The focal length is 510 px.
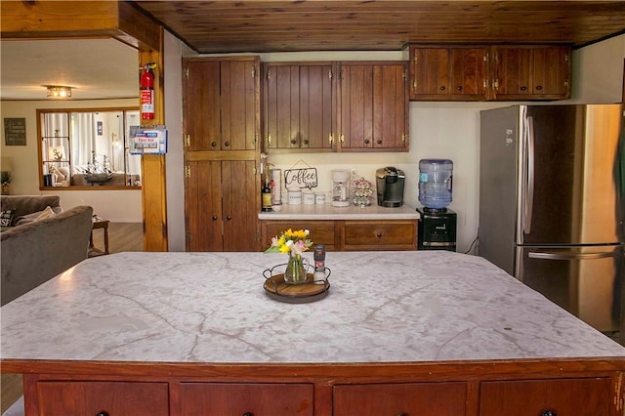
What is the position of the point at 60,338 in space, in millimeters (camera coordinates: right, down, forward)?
(-728, 376, 1475)

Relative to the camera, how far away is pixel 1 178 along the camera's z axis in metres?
9.76

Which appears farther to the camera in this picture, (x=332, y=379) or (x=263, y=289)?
(x=263, y=289)

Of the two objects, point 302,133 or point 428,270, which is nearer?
point 428,270

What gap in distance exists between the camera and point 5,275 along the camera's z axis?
3674mm

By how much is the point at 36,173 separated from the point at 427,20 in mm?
8985

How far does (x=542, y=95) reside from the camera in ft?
13.8

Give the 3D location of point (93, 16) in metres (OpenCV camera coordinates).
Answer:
(-1.17, -1.03, 2.74)

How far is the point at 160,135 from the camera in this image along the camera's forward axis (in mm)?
3455

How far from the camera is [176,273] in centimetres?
218

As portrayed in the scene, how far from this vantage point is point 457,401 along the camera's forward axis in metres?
1.37

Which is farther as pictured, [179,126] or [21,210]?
[21,210]

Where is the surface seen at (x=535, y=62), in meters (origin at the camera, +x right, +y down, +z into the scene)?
(1.81, -1.19, 4.15)

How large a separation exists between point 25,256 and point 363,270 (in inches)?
118

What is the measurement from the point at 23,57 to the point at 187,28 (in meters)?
2.90

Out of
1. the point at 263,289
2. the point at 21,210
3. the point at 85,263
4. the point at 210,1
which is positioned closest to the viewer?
the point at 263,289

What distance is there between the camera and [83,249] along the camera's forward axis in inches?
195

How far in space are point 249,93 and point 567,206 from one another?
2.51m

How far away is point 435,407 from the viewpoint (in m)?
1.37

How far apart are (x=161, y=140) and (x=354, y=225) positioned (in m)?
1.58

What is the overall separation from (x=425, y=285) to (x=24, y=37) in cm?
260

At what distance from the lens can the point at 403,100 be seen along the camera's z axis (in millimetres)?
4199

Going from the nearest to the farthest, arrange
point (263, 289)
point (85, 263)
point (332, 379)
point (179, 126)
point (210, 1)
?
point (332, 379), point (263, 289), point (85, 263), point (210, 1), point (179, 126)
